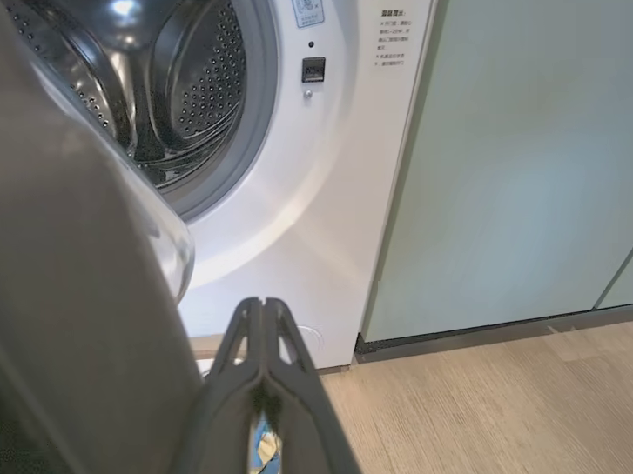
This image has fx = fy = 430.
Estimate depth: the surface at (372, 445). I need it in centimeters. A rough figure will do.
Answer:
approximately 62 cm
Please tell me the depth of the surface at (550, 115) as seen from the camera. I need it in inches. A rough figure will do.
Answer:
approximately 19 in
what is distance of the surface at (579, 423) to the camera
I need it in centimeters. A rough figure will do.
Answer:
approximately 68 cm
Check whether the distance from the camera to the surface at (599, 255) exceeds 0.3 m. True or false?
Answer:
true
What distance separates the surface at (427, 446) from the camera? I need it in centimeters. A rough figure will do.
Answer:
approximately 62 cm
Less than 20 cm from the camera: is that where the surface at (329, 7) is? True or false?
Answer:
false
